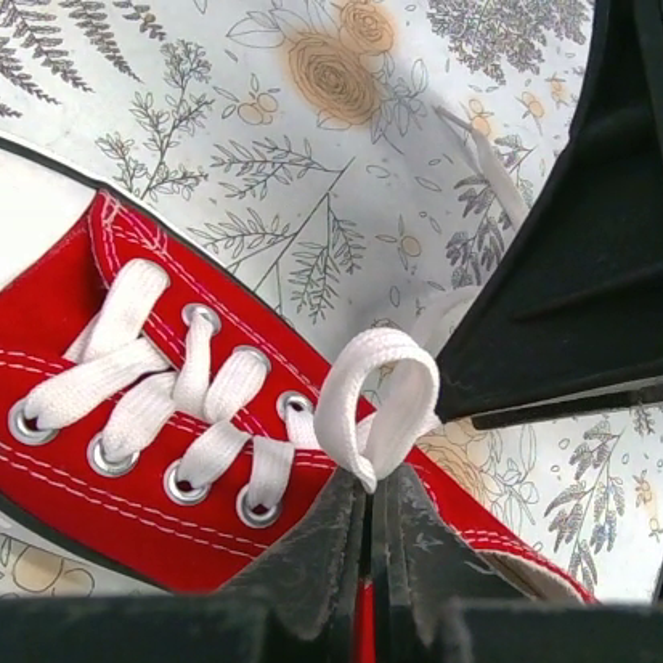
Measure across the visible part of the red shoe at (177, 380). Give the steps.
Real span ~ 7.9 cm
Endpoints: (87, 558), (230, 277)
Span in the image = sqrt((230 - 87)**2 + (558 - 277)**2) = 315 px
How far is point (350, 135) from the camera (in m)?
0.275
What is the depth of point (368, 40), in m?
0.299
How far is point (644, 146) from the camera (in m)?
0.168
